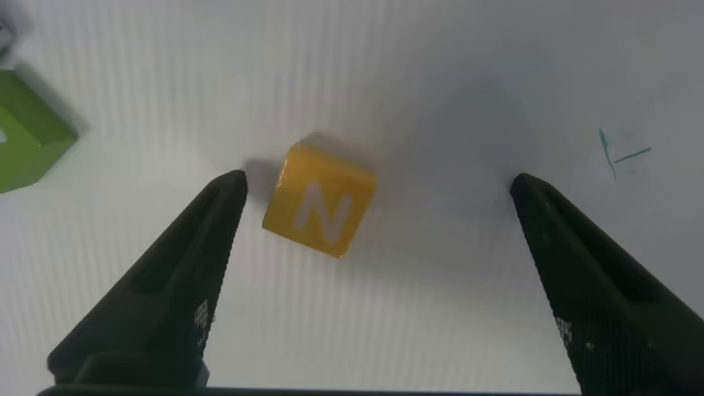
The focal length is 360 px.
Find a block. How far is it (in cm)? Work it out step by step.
Pixel: (326, 187)
Opposite edges: (301, 243), (337, 157)
Span in pixels = √((337 - 301)² + (243 - 157)²) = 93 px
True span ≈ 3.1 cm
Depth = focal length × true span / span in pixels = 360 × 3.1 / 93 = 12.0 cm
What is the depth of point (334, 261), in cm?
13.7
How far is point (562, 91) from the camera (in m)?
0.112
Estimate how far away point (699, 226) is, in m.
0.123
